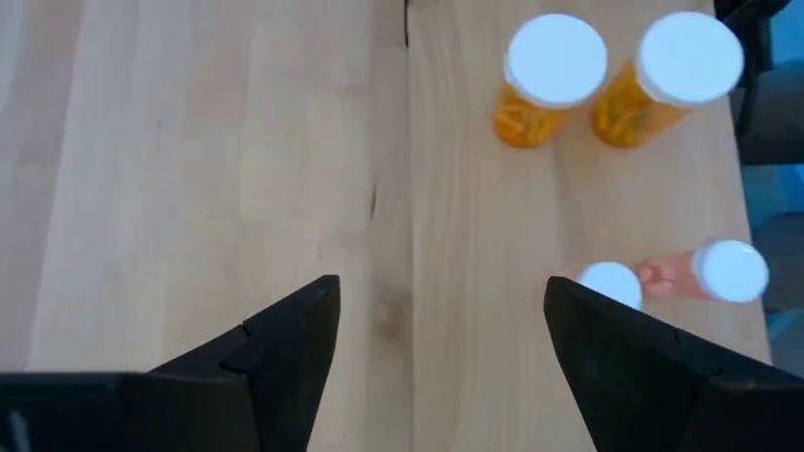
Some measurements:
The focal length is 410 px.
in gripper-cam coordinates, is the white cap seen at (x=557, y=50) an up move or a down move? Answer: Up, in the camera frame.
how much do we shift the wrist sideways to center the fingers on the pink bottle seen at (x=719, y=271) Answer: It comes to 12.3 centimetres right.
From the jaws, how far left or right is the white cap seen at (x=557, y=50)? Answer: Approximately 6.0 centimetres right.
